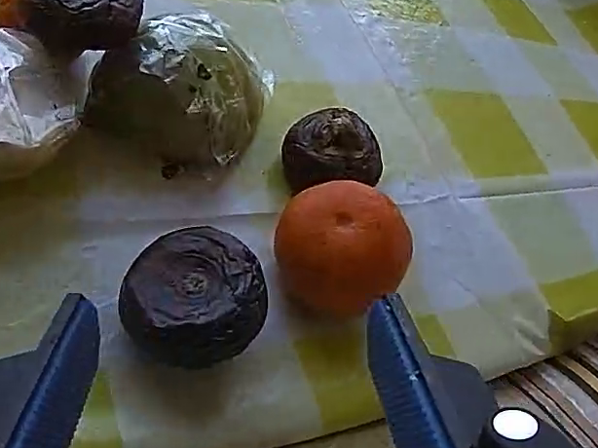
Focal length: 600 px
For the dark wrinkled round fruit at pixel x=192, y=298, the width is 3.9 centimetres.
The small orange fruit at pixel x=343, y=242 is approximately 4.1 centimetres in width.
